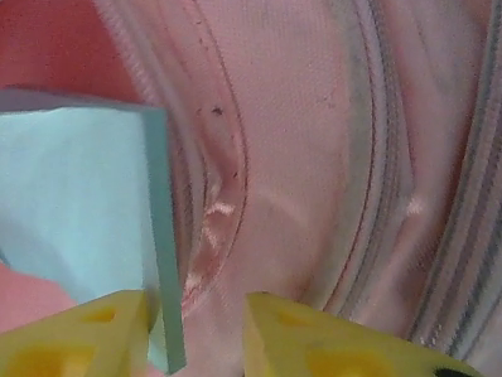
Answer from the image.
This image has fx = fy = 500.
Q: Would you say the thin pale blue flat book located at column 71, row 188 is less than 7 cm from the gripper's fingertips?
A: Yes
